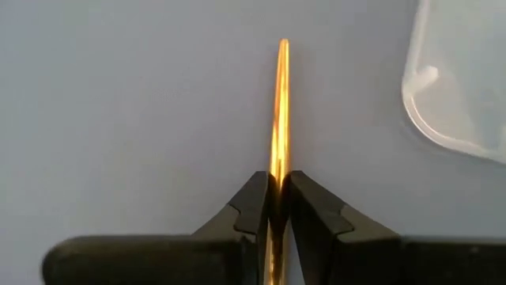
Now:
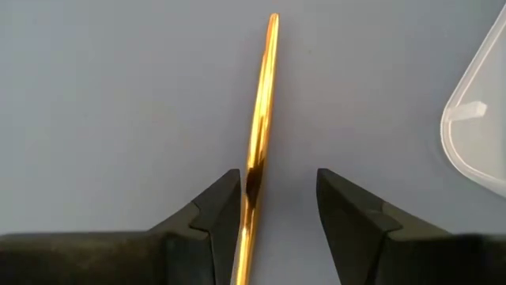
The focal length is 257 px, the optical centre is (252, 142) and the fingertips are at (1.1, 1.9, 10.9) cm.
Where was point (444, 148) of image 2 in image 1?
[414, 122]
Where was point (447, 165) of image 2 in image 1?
[421, 139]
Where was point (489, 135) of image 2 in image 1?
[451, 96]
